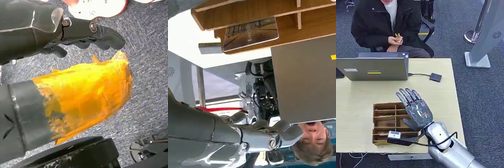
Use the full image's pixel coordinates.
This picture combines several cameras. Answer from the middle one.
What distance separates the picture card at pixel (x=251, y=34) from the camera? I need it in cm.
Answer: 14.5 cm
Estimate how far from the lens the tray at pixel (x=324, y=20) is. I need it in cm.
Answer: 16.4 cm
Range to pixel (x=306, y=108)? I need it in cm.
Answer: 31.8 cm
